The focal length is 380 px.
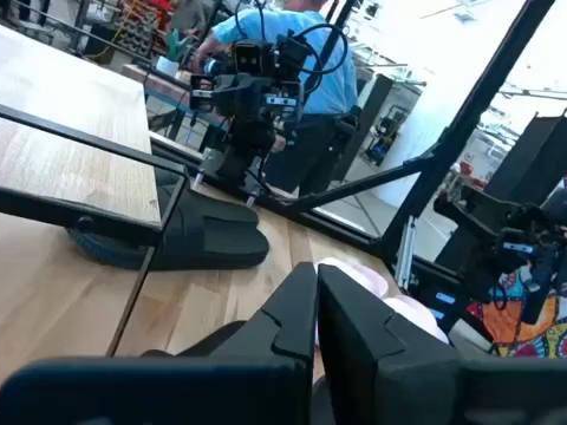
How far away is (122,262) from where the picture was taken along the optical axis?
396 mm

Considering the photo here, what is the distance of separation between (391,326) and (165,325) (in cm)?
32.3

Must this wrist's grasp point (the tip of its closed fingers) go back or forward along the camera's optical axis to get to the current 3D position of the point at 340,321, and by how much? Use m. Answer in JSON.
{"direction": "back", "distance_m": 0.032}

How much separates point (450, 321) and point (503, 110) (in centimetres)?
341.5

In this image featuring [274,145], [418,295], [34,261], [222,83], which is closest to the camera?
[34,261]

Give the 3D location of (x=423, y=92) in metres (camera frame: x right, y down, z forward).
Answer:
(1.488, -1.274, 4.046)

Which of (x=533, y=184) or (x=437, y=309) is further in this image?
(x=533, y=184)

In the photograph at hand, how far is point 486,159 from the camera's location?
3.666m

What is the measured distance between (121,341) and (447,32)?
14.554 feet

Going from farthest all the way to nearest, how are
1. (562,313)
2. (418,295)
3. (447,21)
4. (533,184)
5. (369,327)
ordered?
1. (447,21)
2. (533,184)
3. (562,313)
4. (418,295)
5. (369,327)

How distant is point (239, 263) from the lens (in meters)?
0.501

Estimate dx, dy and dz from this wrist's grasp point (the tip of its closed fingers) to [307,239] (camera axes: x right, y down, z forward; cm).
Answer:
(3.5, 3.0, 61.5)

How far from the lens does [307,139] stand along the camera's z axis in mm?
717

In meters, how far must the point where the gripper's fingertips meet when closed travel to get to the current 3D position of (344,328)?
0.035

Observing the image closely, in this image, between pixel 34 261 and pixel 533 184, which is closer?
pixel 34 261

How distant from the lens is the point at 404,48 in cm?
411.4

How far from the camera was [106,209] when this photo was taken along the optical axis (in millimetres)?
192

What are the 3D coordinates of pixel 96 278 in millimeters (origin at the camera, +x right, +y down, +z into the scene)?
(-180, 63, 368)

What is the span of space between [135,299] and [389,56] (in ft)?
14.569

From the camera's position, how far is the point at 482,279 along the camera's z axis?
862 mm

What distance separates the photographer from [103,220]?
188 mm

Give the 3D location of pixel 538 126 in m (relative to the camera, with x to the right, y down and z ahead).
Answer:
(1.405, -0.473, 2.081)

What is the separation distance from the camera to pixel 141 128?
361mm

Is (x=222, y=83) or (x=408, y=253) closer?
(x=222, y=83)

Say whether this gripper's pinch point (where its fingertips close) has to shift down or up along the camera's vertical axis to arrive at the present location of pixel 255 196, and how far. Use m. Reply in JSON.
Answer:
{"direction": "up", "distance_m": 0.052}

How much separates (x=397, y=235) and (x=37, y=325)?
674 mm

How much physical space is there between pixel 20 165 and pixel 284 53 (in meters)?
0.479
